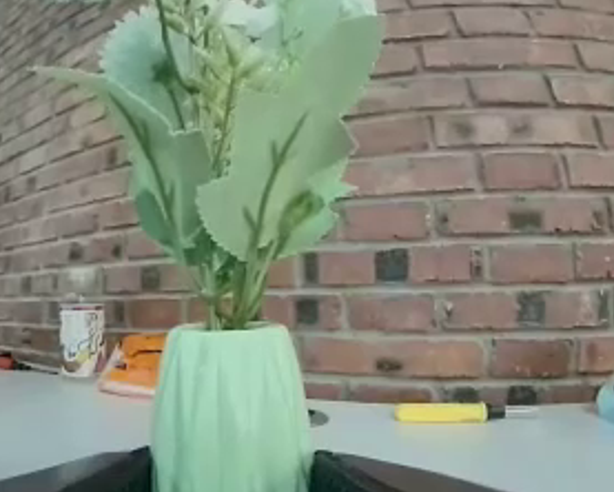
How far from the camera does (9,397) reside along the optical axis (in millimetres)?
300

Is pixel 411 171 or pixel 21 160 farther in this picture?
pixel 21 160

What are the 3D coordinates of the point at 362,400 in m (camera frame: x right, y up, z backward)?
(0.077, -0.196, -0.411)

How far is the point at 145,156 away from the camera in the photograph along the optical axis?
0.320ft

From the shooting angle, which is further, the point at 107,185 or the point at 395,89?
the point at 107,185

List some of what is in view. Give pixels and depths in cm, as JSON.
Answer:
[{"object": "pale green ribbed vase", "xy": [229, 490], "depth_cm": 7.3}]

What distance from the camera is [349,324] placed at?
430 mm

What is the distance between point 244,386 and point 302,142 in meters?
0.073

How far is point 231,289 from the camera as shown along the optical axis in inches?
4.10

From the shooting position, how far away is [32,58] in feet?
2.166

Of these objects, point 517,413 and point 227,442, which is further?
point 517,413

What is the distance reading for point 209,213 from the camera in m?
0.097

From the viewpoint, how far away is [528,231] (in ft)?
1.326

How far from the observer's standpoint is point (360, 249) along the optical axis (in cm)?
44.2

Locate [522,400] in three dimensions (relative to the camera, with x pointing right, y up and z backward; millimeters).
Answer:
(279, -181, -375)

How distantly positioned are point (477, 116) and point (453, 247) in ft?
0.586

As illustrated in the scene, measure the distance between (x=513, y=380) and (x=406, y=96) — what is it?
38.9 cm

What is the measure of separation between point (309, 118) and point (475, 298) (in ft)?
1.255
